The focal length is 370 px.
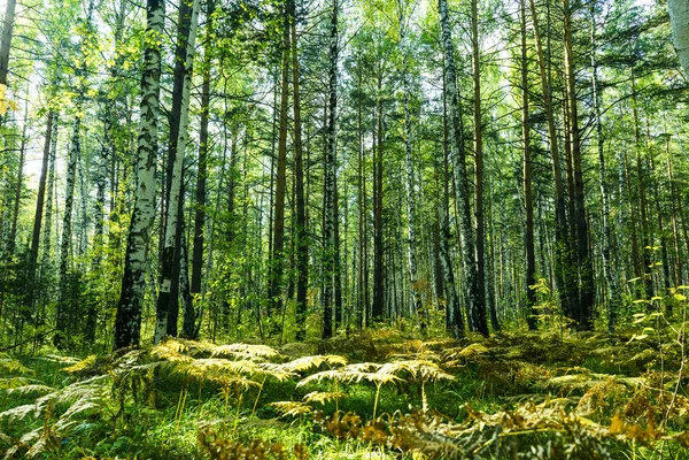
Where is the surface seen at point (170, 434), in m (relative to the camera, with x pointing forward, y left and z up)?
(3.47, 1.62, -1.90)

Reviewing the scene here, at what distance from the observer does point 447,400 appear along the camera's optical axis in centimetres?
493

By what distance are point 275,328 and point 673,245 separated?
33.0m

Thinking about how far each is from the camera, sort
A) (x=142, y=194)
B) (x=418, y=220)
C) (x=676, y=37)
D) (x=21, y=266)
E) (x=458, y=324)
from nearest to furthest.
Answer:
(x=676, y=37), (x=142, y=194), (x=458, y=324), (x=21, y=266), (x=418, y=220)

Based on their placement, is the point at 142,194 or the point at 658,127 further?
the point at 658,127

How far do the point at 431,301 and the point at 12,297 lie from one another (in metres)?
18.2

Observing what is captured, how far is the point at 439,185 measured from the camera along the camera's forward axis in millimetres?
21562

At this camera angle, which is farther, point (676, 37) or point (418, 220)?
point (418, 220)

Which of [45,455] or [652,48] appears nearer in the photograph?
[45,455]

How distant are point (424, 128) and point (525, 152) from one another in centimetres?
927

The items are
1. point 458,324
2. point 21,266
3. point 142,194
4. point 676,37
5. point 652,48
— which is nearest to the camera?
point 676,37

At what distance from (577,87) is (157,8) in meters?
15.7

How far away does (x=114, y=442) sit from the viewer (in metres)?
3.21

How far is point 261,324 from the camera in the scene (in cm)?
1052

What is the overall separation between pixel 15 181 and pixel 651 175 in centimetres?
3851

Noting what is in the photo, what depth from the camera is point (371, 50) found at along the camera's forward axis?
16812 mm

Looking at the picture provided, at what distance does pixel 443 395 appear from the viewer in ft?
16.8

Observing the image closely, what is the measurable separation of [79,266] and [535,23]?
86.5 feet

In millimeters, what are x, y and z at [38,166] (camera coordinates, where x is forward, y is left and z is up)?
(21891, 17968, 3742)

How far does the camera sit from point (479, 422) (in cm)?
171

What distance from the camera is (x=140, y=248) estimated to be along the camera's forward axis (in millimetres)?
6336

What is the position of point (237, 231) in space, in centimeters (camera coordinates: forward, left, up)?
(1162, 335, -5)

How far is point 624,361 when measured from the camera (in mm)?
5461
